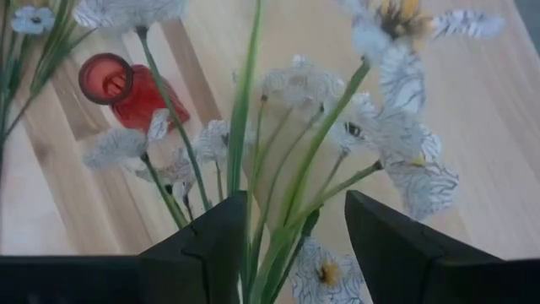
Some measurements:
Is the red vase @ [119, 85] to be moved right or left in the image to line up with the gripper, which stays still?
Right
Is the thin green flower stem @ [170, 104] right or left of the gripper's fingertips from this viewpoint?
Left
